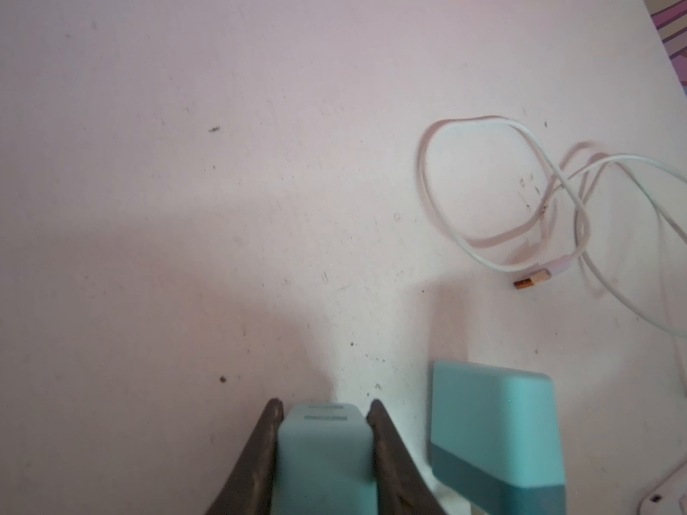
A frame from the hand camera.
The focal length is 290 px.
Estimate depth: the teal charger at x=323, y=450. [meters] 0.074 m
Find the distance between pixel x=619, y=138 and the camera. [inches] 10.2 in
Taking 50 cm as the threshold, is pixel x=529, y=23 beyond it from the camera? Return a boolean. False
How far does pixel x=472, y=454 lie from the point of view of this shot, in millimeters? 110 mm
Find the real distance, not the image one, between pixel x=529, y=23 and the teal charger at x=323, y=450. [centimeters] 31.0 cm
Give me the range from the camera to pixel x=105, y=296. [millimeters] 89 mm
